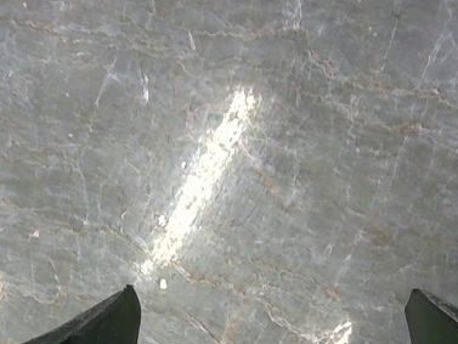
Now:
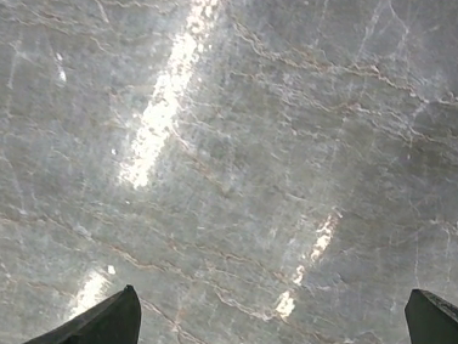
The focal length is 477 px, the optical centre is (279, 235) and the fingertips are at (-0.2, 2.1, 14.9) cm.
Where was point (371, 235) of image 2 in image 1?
[427, 252]
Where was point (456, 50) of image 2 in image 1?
out of view
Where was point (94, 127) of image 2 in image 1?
[168, 141]
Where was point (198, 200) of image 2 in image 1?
[258, 214]
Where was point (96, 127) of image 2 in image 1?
[170, 141]
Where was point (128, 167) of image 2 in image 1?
[194, 180]
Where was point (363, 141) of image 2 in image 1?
[423, 159]
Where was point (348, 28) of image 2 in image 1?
[412, 56]
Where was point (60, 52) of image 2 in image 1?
[147, 74]
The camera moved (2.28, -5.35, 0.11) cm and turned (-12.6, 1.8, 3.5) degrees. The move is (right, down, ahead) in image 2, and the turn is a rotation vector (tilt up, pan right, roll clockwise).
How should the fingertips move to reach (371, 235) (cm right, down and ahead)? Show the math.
Match in image 1: (427, 252)
Lens distortion: small
Without the rotation = (427, 252) rotated by (12.6, -1.8, -3.5) degrees = (411, 138)
Parallax in y = 138 - 235 = -97 px
Pixels from centre = 138 - 235 = -97 px
Depth = (focal length × move down - pixels from centre × move ahead) / parallax = (477 × (-5.35) - (-97) × 0.11) / (-97) = (-2551.95 - (-10.67)) / (-97) = -2541.28 / (-97) = 26.2 cm
Right of the camera = (x - centre x) × depth / focal length = (371 - 279) × 26.2 / 477 = 5.1 cm
Down from the camera = (y - centre y) × depth / focal length = (235 - 235) × 26.2 / 477 = 0.0 cm
From the fingertips = (right, down, depth) - fingertips = (5.1, 0.0, 26.2) - (-0.2, 2.1, 14.9) = (5.3, -2.1, 11.3) cm
Between the fingers? no
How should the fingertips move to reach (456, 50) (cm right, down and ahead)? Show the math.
Match in image 1: out of view, so can't triangulate
Estimated depth ≈ 22.0 cm
Right of the camera = (x - centre x) × depth / focal length = (456 - 279) × 22.0 / 477 = 8.2 cm
Down from the camera = (y - centre y) × depth / focal length = (50 - 235) × 22.0 / 477 = -8.5 cm
From the fingertips = (right, down, depth) - fingertips = (8.2, -8.5, 22.0) - (-0.2, 2.1, 14.9) = (8.4, -10.6, 7.1) cm
Between the fingers? no
